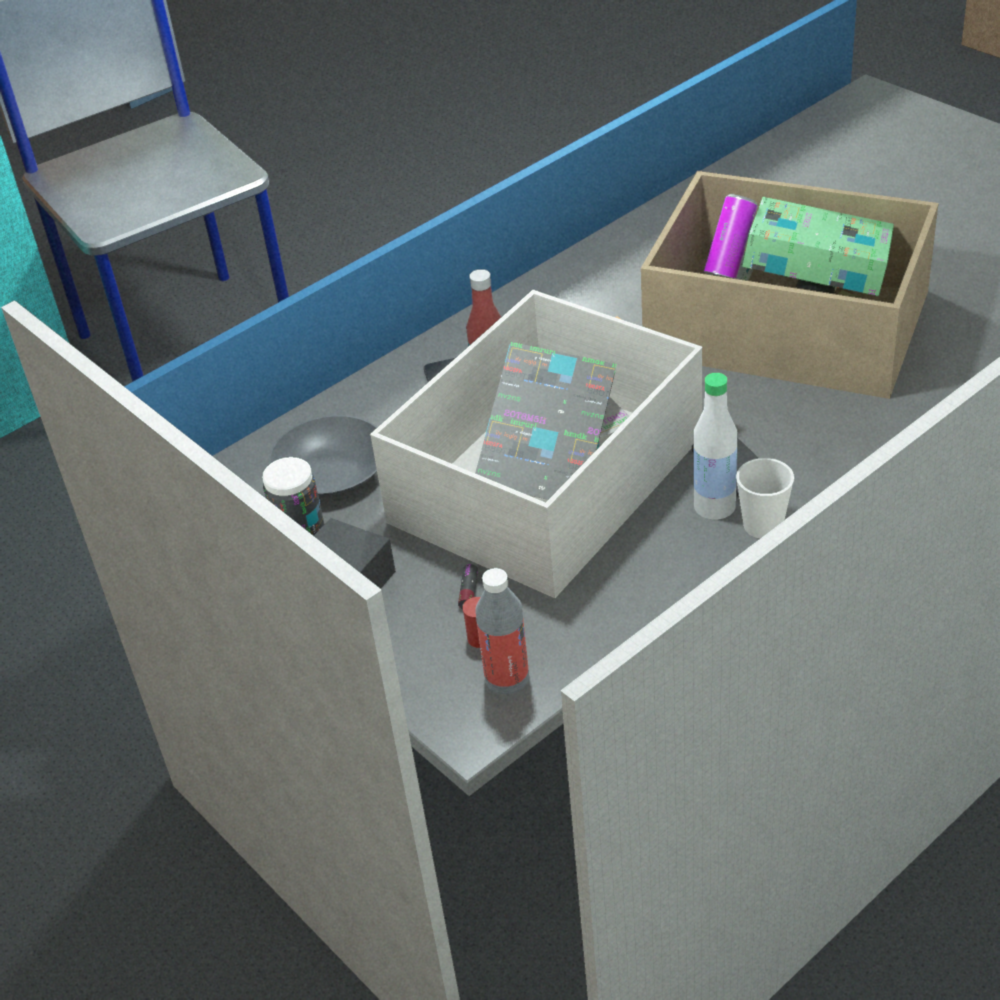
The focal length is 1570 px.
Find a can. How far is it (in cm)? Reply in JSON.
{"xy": [731, 237], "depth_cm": 252.9}
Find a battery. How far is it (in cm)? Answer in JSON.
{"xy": [467, 584], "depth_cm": 217.5}
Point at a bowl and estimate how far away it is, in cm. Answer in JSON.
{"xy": [331, 451], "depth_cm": 244.0}
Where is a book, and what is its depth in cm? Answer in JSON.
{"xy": [544, 419], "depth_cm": 227.4}
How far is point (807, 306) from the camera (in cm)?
237.4
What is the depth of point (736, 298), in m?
2.42
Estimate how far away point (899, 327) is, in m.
2.36
